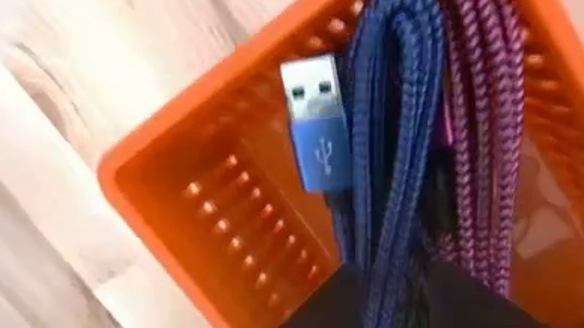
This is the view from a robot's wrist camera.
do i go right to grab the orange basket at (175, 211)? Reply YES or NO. NO
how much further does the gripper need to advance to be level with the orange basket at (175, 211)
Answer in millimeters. 31 mm along the approach axis.
